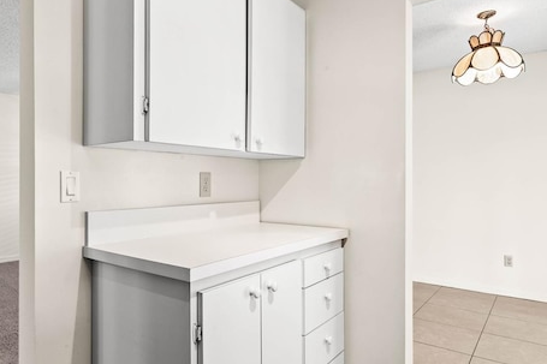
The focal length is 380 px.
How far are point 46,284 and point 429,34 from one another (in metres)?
3.52

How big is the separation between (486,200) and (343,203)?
9.36 feet

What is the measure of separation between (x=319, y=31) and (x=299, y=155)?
66 cm

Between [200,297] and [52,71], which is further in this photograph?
[52,71]

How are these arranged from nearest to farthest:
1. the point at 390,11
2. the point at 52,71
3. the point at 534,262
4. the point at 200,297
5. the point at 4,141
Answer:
the point at 200,297
the point at 52,71
the point at 390,11
the point at 534,262
the point at 4,141

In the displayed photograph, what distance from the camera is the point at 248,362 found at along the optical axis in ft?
4.11

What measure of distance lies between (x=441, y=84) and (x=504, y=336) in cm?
268

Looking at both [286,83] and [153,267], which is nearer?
[153,267]

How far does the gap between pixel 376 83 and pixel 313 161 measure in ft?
1.61

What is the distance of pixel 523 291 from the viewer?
156 inches

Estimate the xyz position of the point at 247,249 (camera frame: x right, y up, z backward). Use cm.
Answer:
(-10, -24, -137)

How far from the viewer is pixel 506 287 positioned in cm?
404

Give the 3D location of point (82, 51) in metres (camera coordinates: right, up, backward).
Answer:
(-0.72, 0.49, -1.41)

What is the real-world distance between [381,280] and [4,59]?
432 centimetres

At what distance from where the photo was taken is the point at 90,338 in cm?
138

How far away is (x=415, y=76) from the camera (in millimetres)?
4691

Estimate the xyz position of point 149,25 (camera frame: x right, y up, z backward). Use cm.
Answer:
(-41, 51, -125)

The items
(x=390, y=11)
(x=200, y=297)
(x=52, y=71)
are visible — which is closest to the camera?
(x=200, y=297)

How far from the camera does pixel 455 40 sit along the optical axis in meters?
3.68

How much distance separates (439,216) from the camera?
14.7ft

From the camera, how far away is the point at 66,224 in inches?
51.8

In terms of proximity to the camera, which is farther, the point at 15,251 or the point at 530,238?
the point at 15,251

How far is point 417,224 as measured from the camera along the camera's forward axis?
4.63 meters
